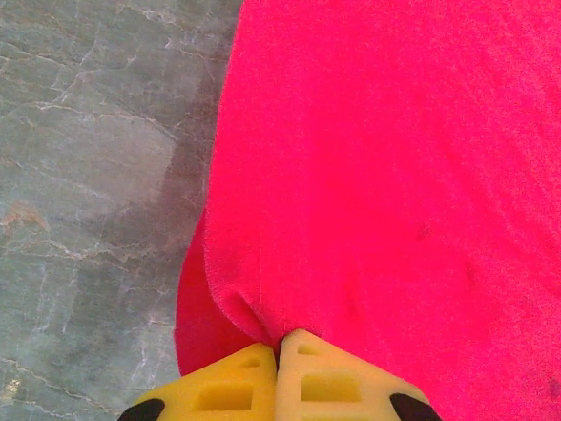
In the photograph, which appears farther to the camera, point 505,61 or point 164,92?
point 505,61

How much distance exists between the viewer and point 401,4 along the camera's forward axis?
25.5 cm

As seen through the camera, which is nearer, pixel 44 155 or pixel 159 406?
pixel 159 406

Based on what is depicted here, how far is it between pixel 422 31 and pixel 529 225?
164 millimetres

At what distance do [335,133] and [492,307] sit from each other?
16.9 cm

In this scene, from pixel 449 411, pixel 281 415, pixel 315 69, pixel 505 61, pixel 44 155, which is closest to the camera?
pixel 281 415

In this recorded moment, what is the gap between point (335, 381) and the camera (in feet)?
0.232

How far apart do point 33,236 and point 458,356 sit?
269 millimetres

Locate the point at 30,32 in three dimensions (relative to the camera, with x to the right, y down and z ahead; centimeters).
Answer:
(-12.1, -8.6, 17.9)

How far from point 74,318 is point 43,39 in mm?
138

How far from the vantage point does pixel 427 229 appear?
0.252m

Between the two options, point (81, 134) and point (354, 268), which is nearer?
point (81, 134)

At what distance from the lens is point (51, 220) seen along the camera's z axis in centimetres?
17.9

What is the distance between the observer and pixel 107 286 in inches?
7.38

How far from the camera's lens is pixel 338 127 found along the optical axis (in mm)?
235

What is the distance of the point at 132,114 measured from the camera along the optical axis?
19.5 cm

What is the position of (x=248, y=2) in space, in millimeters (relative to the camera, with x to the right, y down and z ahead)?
(-19, -121, 218)

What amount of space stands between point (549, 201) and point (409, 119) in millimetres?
138

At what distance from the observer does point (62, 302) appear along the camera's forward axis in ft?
0.590

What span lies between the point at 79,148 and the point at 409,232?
201 millimetres

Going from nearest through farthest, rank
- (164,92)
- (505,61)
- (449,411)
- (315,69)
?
(164,92)
(315,69)
(449,411)
(505,61)

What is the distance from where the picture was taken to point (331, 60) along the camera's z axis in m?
0.234

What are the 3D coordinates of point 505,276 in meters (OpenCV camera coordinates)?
(0.163, 0.048, 0.273)
